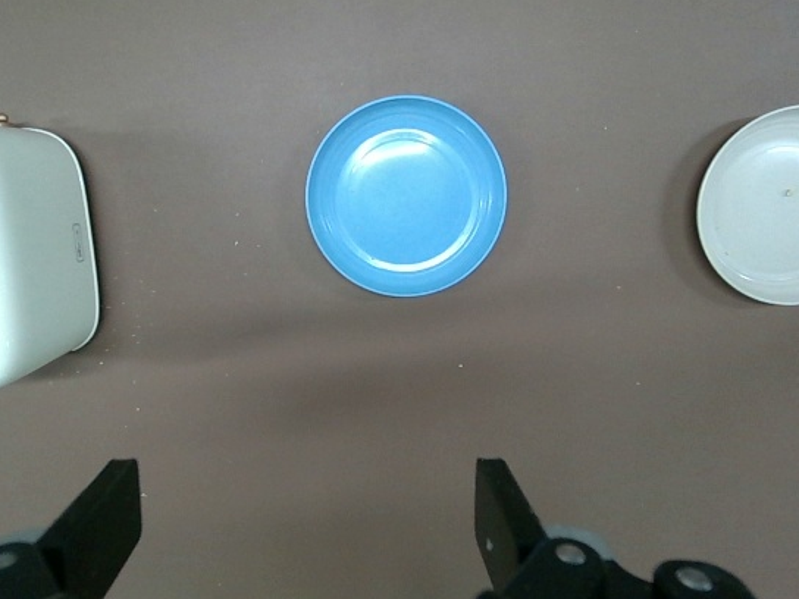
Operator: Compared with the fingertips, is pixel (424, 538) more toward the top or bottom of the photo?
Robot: bottom
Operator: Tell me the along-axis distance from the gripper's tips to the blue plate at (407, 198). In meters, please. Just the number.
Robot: 0.424
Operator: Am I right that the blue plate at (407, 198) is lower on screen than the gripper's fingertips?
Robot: no
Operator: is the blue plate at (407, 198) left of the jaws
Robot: no
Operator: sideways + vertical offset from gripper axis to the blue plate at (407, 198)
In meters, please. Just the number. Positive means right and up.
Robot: (0.072, 0.083)
